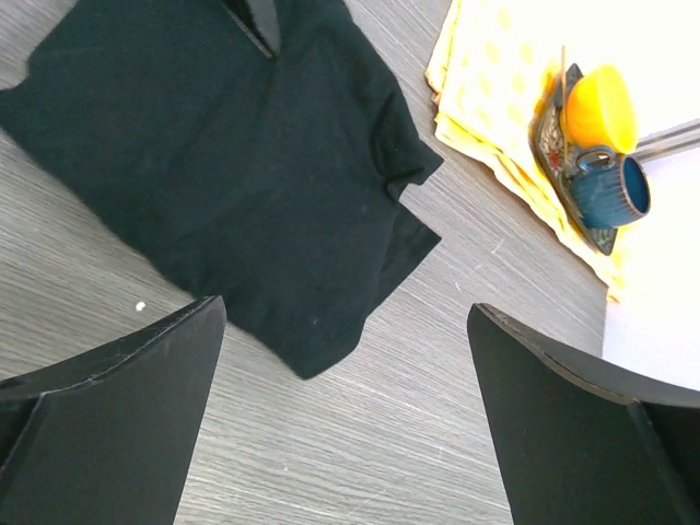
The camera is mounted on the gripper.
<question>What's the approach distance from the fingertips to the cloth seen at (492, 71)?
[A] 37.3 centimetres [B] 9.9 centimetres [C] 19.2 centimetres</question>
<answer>A</answer>
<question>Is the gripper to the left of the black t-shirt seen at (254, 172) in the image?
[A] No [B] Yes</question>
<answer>A</answer>
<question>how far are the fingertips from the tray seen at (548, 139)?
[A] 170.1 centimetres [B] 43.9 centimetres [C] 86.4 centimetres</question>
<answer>B</answer>
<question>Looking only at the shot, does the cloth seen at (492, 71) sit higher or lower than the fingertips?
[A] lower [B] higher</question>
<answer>B</answer>
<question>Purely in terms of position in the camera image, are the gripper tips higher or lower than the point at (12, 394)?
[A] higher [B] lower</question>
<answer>A</answer>
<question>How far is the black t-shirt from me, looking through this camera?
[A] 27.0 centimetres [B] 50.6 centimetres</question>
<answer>A</answer>
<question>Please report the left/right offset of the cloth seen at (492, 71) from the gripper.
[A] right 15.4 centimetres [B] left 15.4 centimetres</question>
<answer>A</answer>
